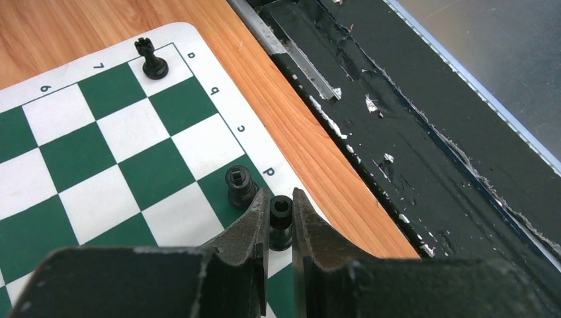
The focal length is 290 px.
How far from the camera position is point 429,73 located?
228 millimetres

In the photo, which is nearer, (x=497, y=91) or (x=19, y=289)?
(x=19, y=289)

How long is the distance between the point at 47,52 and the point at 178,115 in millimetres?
116

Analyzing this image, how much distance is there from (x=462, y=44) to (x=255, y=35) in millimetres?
179

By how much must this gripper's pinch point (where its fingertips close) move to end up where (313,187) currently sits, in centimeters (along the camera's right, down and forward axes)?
(2.0, -0.1, 3.9)

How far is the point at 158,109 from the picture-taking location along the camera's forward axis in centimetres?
20.0

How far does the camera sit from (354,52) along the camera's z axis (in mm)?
233

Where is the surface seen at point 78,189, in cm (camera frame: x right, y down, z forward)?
(-12.8, 1.7, 17.5)

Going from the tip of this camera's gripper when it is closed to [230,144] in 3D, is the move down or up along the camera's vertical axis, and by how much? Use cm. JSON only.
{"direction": "up", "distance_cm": 2.9}

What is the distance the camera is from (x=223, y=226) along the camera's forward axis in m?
0.17

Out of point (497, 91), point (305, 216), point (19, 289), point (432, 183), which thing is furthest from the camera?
point (497, 91)

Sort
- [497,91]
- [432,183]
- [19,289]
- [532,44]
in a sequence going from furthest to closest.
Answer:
[532,44] > [497,91] > [432,183] > [19,289]

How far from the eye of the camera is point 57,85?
201 millimetres

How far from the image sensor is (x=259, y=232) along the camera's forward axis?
0.09 m

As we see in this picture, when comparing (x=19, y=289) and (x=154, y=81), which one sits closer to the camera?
(x=19, y=289)

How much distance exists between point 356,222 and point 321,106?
0.09m

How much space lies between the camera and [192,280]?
0.03m

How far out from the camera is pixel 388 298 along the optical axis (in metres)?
0.03

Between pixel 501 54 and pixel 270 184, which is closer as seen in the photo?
pixel 270 184

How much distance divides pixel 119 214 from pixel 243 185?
8.6 centimetres

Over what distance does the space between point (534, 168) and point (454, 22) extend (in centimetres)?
14.2

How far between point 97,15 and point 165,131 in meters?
0.13

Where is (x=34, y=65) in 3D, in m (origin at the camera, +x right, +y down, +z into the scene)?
(-0.184, -0.070, 0.207)

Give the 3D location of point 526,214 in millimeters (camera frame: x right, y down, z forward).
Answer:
(161, 35, 189)

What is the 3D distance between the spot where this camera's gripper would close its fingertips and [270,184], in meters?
0.04

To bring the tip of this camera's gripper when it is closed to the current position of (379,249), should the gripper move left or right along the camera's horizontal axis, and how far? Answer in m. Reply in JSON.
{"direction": "right", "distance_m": 0.060}

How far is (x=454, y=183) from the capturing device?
0.20 metres
